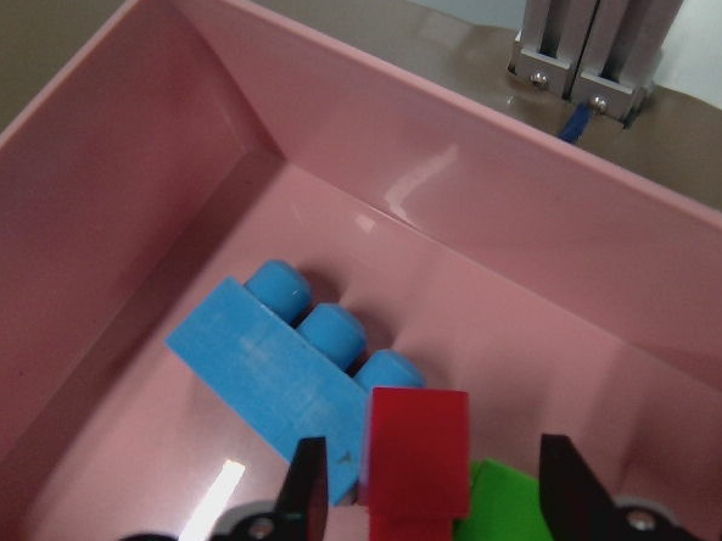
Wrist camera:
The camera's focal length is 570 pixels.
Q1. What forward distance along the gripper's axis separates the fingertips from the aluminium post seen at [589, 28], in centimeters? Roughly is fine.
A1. 10 centimeters

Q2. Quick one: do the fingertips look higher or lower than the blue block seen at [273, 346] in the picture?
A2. lower

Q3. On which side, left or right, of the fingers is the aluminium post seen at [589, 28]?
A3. right

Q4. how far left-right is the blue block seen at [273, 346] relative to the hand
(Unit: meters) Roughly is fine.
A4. left 0.06 meters

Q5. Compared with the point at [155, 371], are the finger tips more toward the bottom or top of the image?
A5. bottom

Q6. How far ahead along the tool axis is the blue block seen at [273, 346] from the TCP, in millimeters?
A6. 66 millimeters

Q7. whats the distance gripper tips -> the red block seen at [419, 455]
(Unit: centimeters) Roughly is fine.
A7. 1 centimeter

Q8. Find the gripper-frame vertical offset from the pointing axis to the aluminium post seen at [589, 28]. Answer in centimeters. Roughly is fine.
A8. up 15 centimeters

